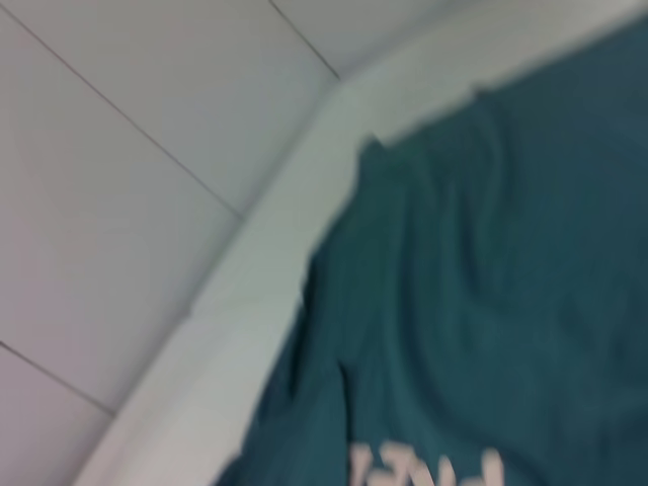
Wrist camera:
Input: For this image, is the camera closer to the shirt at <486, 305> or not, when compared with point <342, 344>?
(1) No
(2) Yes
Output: 2
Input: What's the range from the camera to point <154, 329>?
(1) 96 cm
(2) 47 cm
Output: 1
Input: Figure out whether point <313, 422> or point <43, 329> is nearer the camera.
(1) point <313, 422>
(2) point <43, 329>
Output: 1
